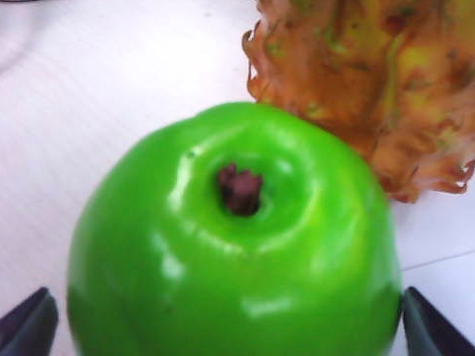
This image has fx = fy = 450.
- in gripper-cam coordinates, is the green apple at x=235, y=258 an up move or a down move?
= up
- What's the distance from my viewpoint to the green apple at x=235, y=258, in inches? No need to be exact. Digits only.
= 3
